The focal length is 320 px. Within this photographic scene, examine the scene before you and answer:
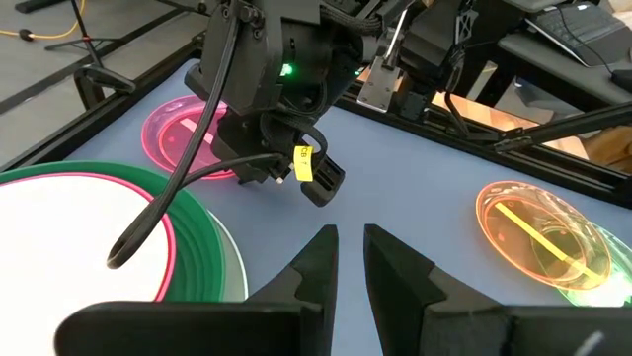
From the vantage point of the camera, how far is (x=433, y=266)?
0.074m

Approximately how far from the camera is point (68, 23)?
6.870ft

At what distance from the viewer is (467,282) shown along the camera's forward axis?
0.348 meters

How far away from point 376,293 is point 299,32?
0.528ft

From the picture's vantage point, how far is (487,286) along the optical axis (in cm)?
34.9

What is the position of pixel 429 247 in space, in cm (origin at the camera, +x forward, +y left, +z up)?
(36.8, -12.7, -7.7)

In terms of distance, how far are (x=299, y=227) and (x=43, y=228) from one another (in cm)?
22.8

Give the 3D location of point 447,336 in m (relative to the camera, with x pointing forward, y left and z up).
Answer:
(0.050, -0.020, -0.025)

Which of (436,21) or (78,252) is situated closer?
(78,252)

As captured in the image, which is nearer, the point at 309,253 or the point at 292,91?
the point at 309,253

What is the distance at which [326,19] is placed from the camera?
198mm

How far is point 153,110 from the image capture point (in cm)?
42.6

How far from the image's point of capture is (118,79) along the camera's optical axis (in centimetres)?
41.4

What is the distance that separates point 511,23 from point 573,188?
1.408ft

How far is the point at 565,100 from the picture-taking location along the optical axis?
27.42 inches

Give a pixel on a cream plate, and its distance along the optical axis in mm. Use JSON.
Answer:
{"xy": [80, 227], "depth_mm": 275}

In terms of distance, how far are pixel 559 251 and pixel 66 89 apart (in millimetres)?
2176

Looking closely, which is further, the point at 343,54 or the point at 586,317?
the point at 343,54
